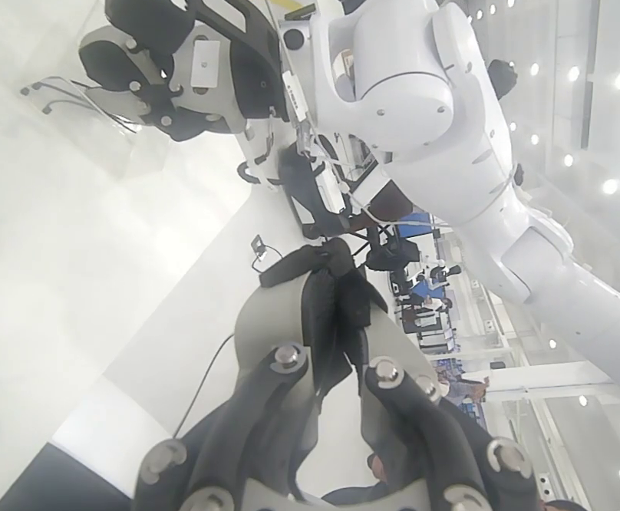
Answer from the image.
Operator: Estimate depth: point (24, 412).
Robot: 22.1 centimeters
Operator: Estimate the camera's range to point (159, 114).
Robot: 29.3 centimeters
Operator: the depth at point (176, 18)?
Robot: 19.6 centimeters
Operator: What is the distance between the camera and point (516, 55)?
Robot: 580.3 centimeters
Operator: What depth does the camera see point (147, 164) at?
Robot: 37.0 centimeters
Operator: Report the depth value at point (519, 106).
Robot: 593.1 centimeters
